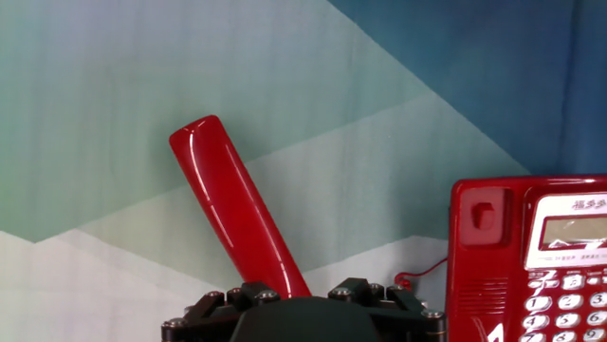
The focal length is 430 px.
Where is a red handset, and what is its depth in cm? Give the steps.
Pixel: (210, 161)
Edge pixels: (214, 228), (262, 202)
Apparent size = sqrt((262 - 214)^2 + (228 - 202)^2) = 55 px
True size: about 4.7 cm
Distance from the camera = focal length * true size / apparent size = 430 * 4.7 / 55 = 36.7 cm
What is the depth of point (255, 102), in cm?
39.0
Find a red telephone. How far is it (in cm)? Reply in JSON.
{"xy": [527, 267], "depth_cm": 37.2}
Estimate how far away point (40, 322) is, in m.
0.389
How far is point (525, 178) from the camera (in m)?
0.366
